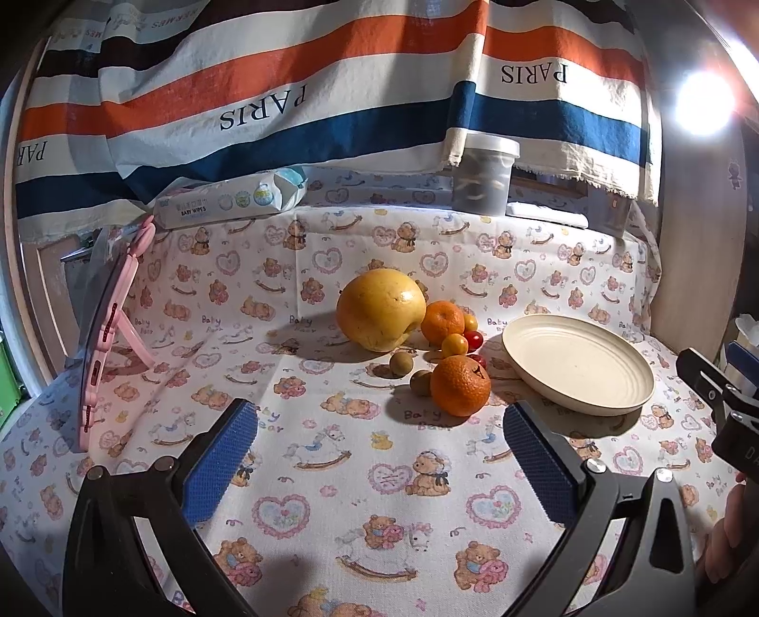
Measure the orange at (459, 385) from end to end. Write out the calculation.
Physical size ≈ 4.5 cm
Endpoints: (439, 406), (480, 365)
Size in pixels = √((480 − 439)² + (406 − 365)²) = 58 px
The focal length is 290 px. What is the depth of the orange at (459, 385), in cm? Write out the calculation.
Depth = focal length × physical size ÷ size in pixels = 290 × 4.5 ÷ 58 = 22.5 cm
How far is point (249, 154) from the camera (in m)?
0.312
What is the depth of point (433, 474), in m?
0.172
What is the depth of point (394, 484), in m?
0.166
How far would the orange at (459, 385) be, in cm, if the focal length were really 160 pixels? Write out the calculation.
Depth = focal length × physical size ÷ size in pixels = 160 × 4.5 ÷ 58 = 12.4 cm
